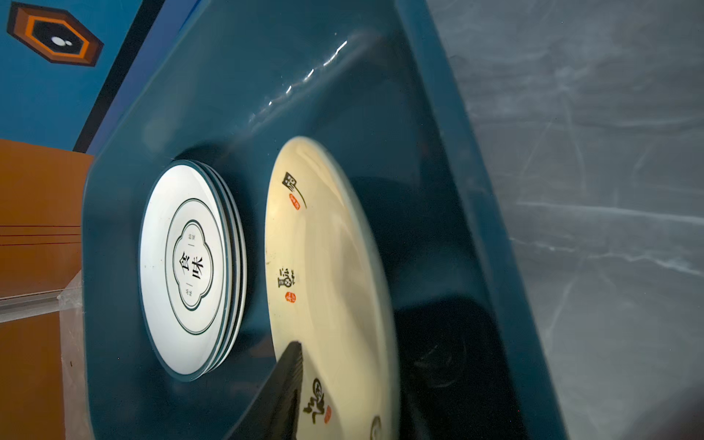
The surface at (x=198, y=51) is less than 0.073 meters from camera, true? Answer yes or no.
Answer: no
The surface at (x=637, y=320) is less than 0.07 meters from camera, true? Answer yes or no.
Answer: no
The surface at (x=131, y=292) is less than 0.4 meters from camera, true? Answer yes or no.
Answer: yes
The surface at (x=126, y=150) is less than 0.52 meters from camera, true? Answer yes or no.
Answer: yes
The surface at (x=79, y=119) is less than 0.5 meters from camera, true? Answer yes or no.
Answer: yes
